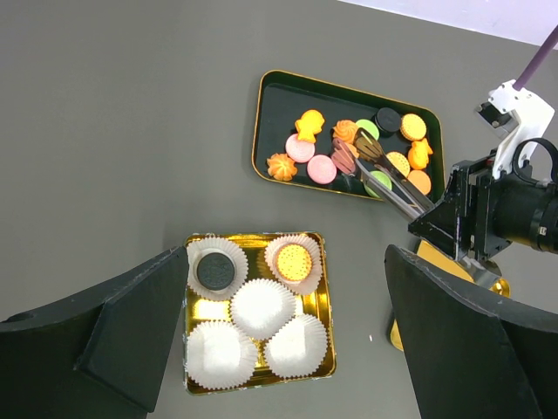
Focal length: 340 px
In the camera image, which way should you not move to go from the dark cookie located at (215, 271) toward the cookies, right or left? left
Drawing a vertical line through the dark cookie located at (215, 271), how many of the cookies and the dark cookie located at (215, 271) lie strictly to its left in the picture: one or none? none
